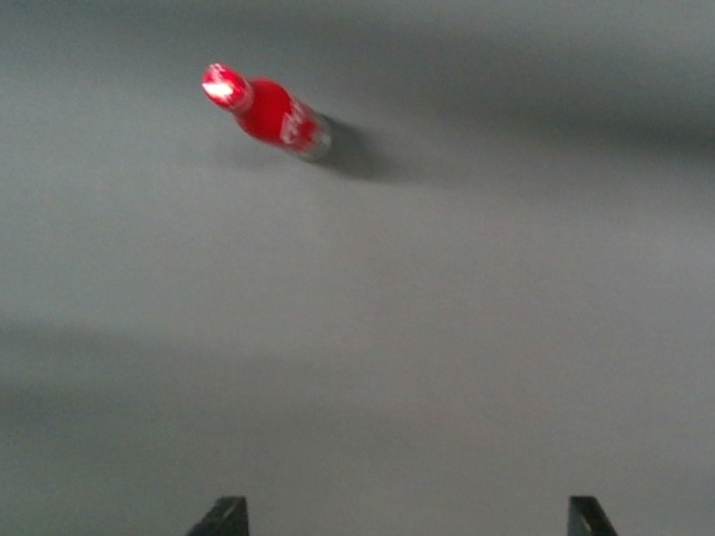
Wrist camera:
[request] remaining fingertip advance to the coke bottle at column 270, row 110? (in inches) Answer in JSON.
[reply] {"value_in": 12.9}
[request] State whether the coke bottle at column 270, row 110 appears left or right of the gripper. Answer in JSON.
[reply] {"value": "left"}
